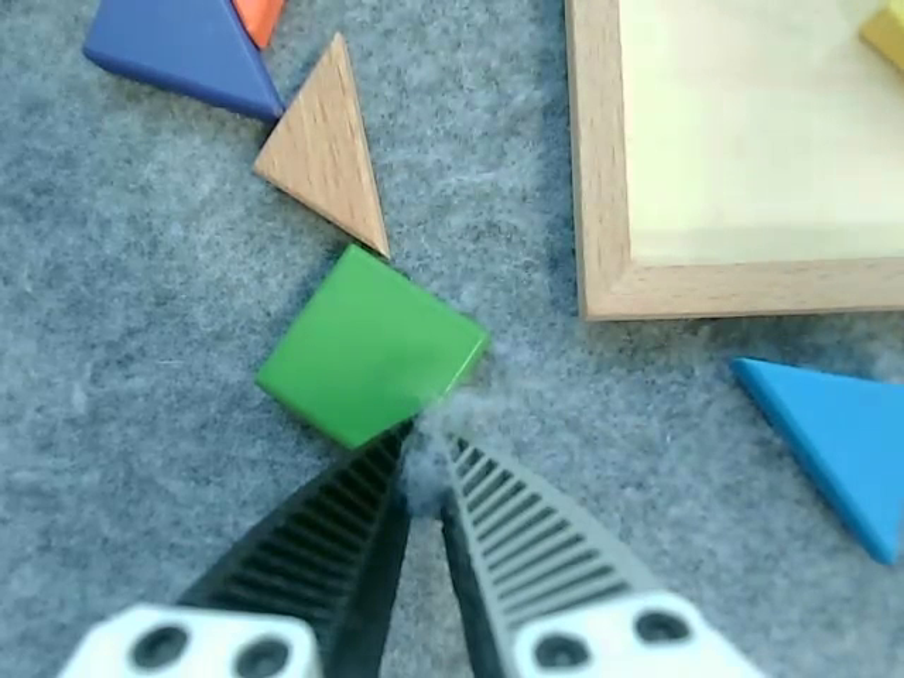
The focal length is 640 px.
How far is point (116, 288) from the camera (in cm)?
14.4
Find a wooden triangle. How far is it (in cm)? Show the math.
Position in the image: (328, 149)
Endpoints: (254, 168), (366, 144)
Size in pixels = sqrt((366 - 254)**2 + (168 - 144)**2) = 115 px
Actual size ~ 2.4 cm
Distance from the camera = focal length * actual size / size in pixels = 640 * 2.4 / 115 = 13.4 cm
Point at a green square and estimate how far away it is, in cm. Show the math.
Position in the image: (370, 365)
Endpoints: (319, 431), (422, 289)
Size in pixels = sqrt((422 - 319)**2 + (431 - 289)**2) = 175 px
Actual size ~ 3.5 cm
Distance from the camera = focal length * actual size / size in pixels = 640 * 3.5 / 175 = 12.8 cm
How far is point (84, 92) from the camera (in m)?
0.148
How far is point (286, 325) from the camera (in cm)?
14.1
